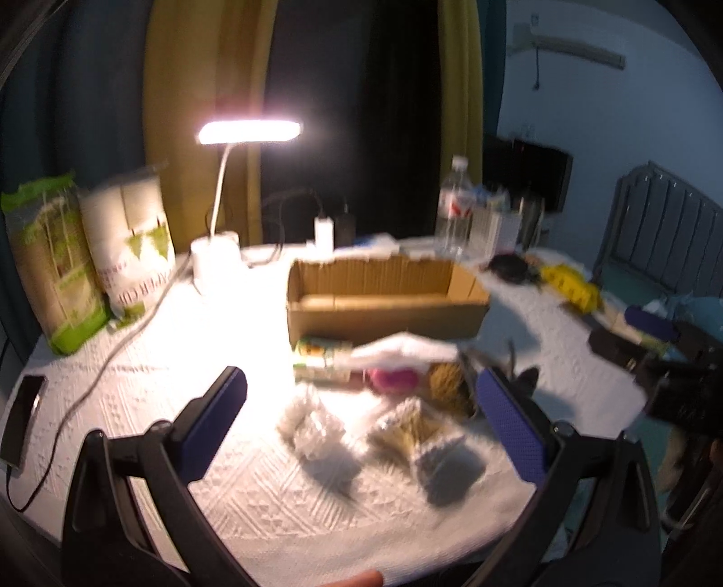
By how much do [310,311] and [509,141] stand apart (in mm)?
1904

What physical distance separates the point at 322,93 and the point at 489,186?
1.297 meters

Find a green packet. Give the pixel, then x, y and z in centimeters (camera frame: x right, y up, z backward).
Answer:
[321, 359], at (-4.0, -7.3, -29.0)

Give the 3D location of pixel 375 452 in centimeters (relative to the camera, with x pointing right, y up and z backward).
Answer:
(1.5, -14.7, -22.3)

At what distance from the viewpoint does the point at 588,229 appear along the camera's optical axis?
1519mm

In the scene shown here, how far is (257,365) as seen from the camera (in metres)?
0.305

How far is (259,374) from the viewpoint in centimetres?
29.4

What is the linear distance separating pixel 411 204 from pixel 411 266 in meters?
0.805

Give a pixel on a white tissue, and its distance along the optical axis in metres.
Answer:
[402,350], 0.267 metres

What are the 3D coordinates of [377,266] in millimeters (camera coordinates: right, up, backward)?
(28, 39, -423)

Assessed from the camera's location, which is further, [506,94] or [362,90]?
[506,94]

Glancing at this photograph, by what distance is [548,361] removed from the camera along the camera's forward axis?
1.058 ft

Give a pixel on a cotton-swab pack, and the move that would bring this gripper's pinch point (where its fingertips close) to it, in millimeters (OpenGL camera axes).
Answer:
(420, 436), offset (52, -87, -76)

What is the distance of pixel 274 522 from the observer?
0.154 m

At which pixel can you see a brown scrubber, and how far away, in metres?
(445, 384), 0.247 metres

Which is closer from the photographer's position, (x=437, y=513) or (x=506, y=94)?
(x=437, y=513)

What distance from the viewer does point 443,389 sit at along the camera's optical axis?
0.245 m

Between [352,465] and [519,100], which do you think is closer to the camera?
[352,465]

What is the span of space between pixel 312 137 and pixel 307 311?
739mm

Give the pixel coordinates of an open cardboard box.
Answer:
(384, 303)

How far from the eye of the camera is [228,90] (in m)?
0.444

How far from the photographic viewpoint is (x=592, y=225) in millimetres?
1486
